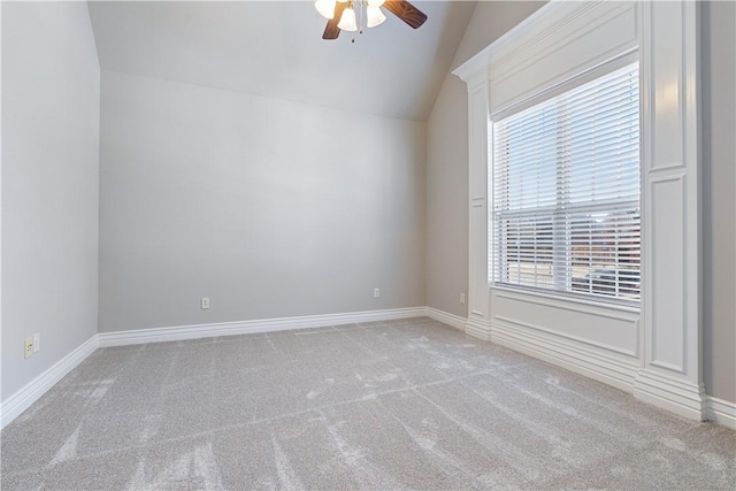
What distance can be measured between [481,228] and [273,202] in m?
2.37

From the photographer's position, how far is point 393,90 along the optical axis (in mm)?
4340

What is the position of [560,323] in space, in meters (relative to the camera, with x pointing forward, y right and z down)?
(2.94, 1.63, 0.66)

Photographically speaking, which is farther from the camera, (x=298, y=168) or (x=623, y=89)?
(x=298, y=168)

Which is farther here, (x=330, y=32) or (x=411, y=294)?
(x=411, y=294)

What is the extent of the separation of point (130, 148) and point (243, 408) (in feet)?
9.37

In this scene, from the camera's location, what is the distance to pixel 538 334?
3.12m

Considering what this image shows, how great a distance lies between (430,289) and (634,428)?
2.96 metres

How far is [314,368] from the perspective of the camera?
9.26ft

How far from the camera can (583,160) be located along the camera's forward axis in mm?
2783

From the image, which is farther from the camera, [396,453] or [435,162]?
[435,162]

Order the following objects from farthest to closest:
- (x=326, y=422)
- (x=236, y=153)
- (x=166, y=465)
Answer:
(x=236, y=153) > (x=326, y=422) > (x=166, y=465)

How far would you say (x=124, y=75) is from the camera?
344cm

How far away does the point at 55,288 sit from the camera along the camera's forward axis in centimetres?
253

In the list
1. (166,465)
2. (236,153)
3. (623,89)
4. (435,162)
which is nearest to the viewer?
(166,465)

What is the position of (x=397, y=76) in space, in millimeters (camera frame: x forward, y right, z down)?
(4215, 357, -2056)

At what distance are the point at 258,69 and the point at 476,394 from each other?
3754mm

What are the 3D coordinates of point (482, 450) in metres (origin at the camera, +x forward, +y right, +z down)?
(1.70, 0.56, 1.00)

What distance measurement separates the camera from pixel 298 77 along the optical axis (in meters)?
3.91

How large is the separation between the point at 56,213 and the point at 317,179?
8.10ft

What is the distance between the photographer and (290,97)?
4.07 m

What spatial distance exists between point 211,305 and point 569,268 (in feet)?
11.6

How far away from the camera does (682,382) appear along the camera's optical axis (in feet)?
6.77
